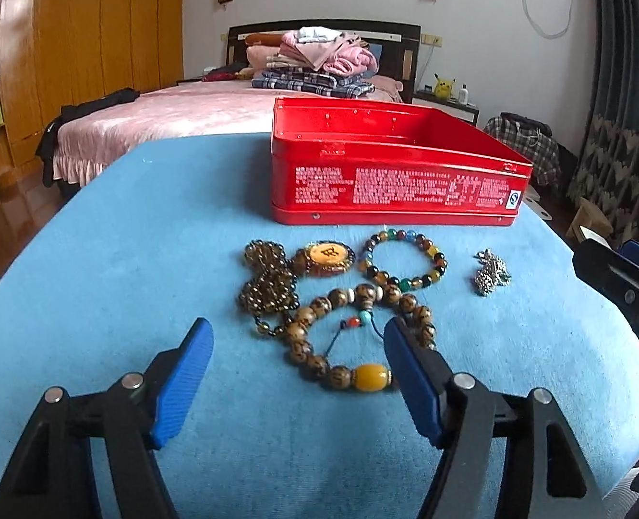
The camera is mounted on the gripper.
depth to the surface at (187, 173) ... 306 millimetres.
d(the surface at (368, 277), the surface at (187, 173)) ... 244 millimetres.
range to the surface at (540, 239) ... 244 millimetres.
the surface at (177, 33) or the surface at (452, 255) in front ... The surface at (452, 255).
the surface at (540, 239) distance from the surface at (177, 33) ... 4055 millimetres.
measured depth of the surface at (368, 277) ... 188 millimetres.
